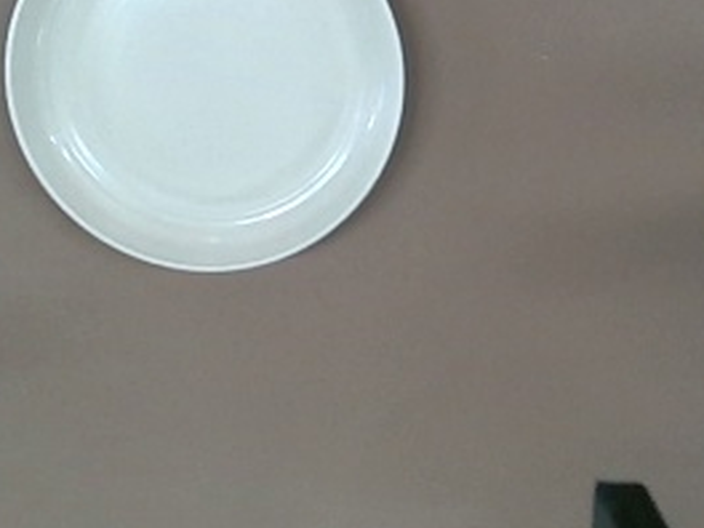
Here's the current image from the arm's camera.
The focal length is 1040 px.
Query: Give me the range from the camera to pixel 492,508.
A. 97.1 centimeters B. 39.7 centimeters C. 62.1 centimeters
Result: C
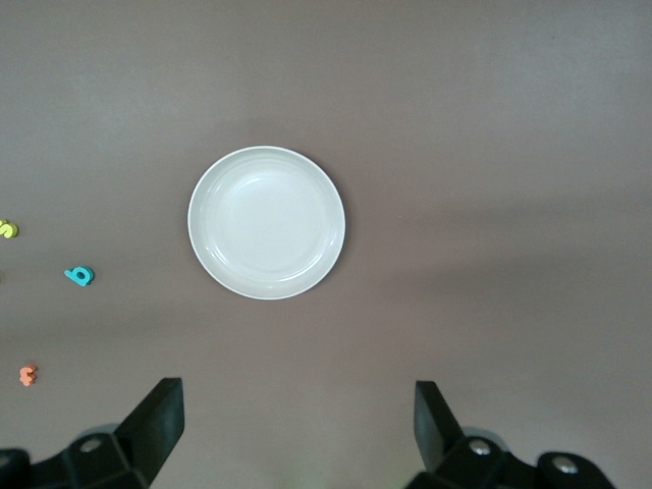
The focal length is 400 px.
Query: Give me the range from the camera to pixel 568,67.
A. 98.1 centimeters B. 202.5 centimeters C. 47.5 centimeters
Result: C
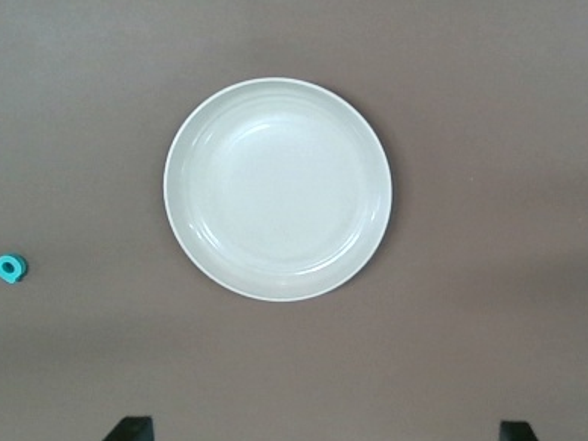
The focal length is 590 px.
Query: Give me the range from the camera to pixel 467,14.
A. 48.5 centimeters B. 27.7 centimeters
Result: A
